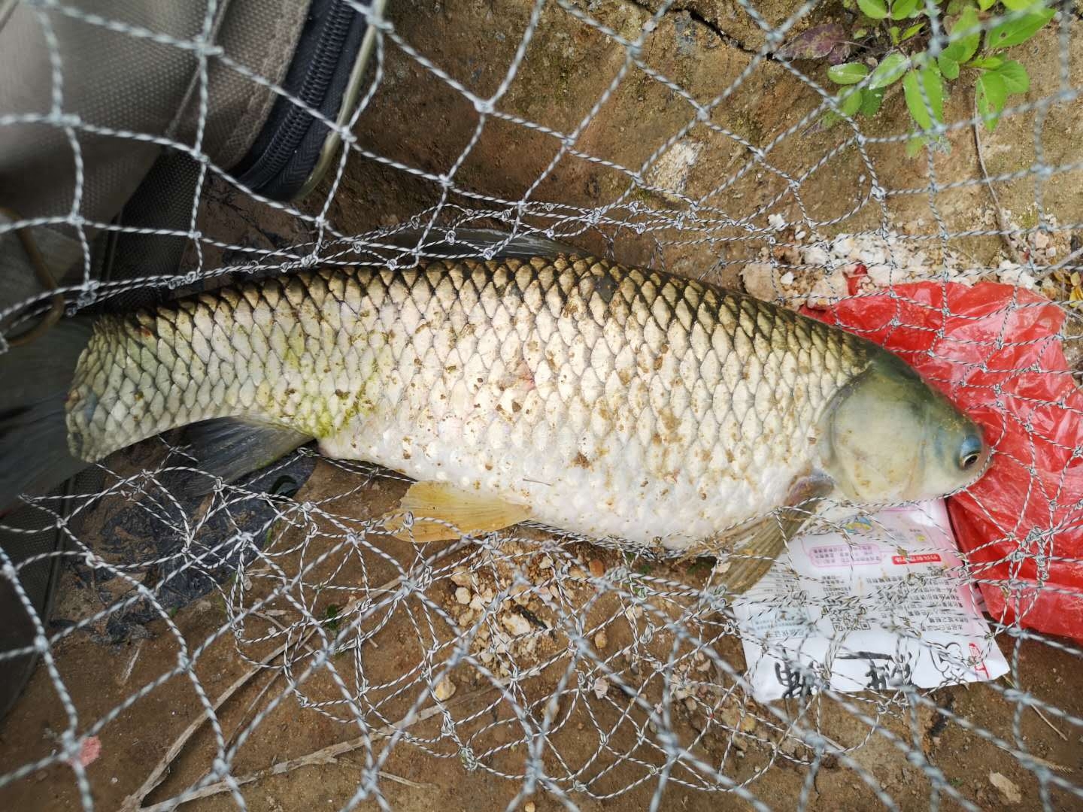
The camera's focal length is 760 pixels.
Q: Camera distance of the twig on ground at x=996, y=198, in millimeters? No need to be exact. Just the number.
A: 325
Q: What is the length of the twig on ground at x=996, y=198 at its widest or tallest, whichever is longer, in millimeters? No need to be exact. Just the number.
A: 65
